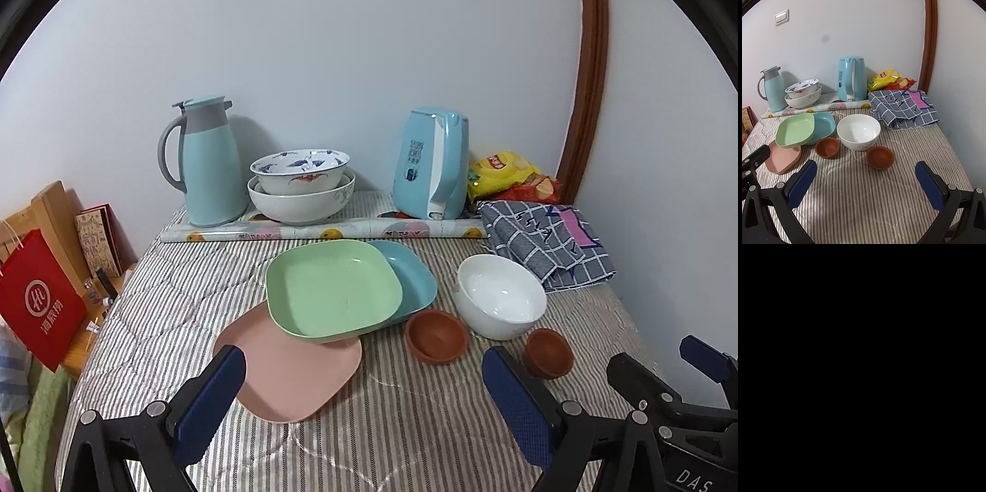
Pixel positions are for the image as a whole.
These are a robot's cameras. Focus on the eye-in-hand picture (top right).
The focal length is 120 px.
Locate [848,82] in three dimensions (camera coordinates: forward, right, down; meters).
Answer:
(0.407, -0.058, -0.148)

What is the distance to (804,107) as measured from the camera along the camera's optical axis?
480 mm

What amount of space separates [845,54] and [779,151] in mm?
531

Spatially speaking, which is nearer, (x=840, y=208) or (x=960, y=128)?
(x=840, y=208)

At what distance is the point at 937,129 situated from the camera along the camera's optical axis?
39.8cm

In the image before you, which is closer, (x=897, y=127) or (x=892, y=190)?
(x=892, y=190)

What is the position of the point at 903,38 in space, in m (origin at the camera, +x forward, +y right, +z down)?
(0.482, 0.208, -0.459)

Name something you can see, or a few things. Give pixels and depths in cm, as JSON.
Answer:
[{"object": "blue plate", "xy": [826, 126], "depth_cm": 40.1}, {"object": "pink plate", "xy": [783, 159], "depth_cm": 28.7}, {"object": "striped quilted counter", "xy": [882, 197], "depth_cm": 22.2}, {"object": "white bowl", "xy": [859, 131], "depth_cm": 36.4}]

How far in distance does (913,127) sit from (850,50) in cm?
47.4

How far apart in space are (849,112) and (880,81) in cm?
21.6

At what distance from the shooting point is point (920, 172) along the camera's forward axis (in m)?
0.090

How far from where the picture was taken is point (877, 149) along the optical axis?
0.302 m

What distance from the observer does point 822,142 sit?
0.322m

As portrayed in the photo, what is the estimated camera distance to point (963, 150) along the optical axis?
1.179ft

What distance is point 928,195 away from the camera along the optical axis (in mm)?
70

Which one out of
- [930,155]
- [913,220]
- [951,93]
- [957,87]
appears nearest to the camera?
[913,220]

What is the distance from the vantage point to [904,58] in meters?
0.559

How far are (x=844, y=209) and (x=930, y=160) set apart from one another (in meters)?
0.273
